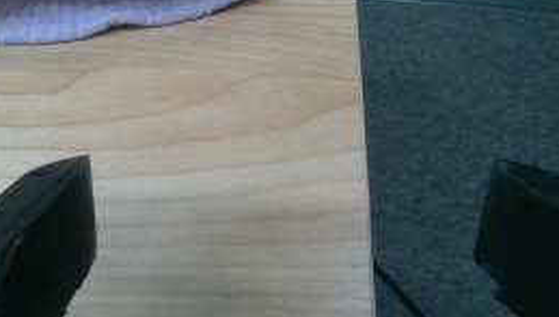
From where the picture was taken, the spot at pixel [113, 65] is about 16 centimeters away.
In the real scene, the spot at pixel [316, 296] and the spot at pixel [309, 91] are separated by 7 centimeters, point to point.
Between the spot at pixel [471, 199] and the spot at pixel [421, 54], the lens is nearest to the spot at pixel [471, 199].
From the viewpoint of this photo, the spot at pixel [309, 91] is 16 centimeters away.
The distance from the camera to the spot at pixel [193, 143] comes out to 14 centimeters.
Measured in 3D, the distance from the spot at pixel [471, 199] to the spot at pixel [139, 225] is 82 centimeters.
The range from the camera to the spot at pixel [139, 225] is 13 centimeters.
